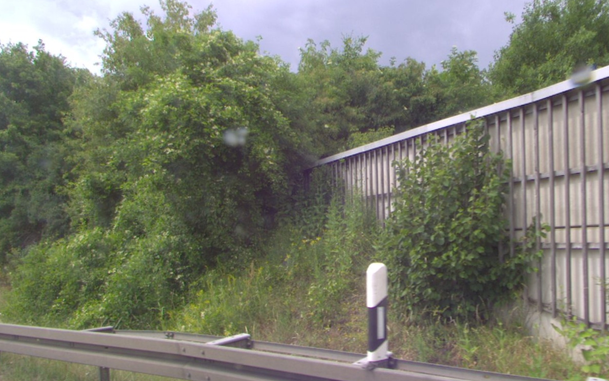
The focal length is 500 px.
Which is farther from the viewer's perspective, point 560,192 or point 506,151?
point 506,151

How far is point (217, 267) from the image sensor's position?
10.6m

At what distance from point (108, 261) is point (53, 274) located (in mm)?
1428

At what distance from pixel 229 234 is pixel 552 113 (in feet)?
21.9

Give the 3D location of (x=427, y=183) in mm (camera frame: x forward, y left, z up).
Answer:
(6960, -1724, 103)

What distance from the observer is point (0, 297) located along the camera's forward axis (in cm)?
1462

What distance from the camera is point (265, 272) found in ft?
28.8

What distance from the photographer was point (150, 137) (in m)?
9.61

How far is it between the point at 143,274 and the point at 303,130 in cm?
458

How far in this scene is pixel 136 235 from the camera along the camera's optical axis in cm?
1044

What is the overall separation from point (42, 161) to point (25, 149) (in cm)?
87

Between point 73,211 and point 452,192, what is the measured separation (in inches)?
535

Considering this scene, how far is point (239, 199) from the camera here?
1064 cm

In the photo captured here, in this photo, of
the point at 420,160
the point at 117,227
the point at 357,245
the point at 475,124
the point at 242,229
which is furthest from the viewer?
the point at 117,227

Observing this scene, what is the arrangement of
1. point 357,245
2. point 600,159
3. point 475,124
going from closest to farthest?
point 600,159, point 475,124, point 357,245

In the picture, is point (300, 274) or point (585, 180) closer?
point (585, 180)

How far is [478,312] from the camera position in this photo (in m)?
5.69

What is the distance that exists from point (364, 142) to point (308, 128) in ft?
4.60

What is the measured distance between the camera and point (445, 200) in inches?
235

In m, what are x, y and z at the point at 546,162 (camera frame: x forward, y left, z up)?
(5.48, -2.74, 0.32)

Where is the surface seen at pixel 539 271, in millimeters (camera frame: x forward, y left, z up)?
(5378, -2652, -866)

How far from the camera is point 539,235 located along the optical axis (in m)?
5.47

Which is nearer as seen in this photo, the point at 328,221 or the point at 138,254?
the point at 328,221
